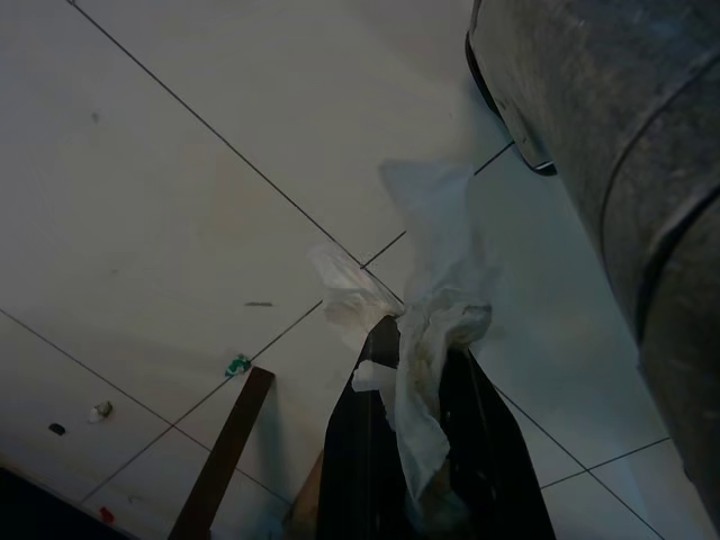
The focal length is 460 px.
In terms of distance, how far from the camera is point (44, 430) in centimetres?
89.7

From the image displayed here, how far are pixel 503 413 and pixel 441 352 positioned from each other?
0.044 feet

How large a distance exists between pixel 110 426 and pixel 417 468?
99.8 cm

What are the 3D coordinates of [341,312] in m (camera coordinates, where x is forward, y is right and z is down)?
(0.114, -0.006, 0.011)

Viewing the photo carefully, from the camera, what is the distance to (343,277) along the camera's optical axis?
4.77 inches

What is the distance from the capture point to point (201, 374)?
81.8 centimetres

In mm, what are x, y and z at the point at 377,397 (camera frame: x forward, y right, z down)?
(73, 2, 21)

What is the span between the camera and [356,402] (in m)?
0.07

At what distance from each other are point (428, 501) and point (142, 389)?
2.972ft

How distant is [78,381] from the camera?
84.7 centimetres

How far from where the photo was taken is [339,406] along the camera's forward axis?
74mm

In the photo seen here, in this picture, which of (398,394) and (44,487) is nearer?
(398,394)

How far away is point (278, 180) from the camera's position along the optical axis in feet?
2.05

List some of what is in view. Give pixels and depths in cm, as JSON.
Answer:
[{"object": "crumpled white tissue", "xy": [434, 326], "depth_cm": 8.1}]

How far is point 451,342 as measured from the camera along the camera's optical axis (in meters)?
0.08

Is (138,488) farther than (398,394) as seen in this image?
Yes

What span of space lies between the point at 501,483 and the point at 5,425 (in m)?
1.16

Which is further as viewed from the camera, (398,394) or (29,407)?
(29,407)
